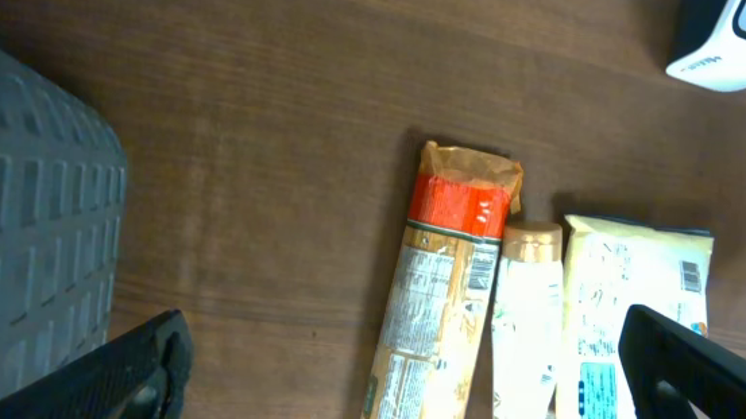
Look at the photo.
How far must the arm move sideways so the gripper is aligned with the grey basket at pixel x=51, y=169? -> 6 inches to the left
After going 2 inches forward, am I still short of the grey basket at pixel x=51, y=169? -> yes
